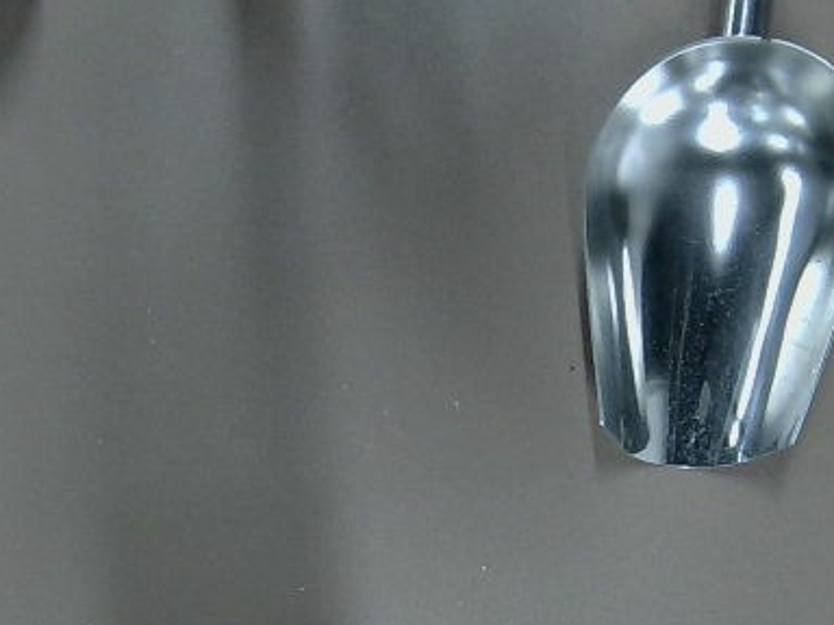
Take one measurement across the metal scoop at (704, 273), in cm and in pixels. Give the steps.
Real size ≈ 14.8 cm
Opposite edges: (649, 461), (774, 39)
Size in pixels = √((774 − 649)² + (461 − 39)²) = 440 px
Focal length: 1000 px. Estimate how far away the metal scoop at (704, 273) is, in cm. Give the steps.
Distance = focal length × real size ÷ size in pixels = 1000 × 14.8 ÷ 440 = 33.6 cm
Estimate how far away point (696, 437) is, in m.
0.360
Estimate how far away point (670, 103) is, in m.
0.340
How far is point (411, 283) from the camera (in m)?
0.383
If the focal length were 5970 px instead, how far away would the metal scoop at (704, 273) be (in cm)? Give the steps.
Distance = focal length × real size ÷ size in pixels = 5970 × 14.8 ÷ 440 = 200.8 cm
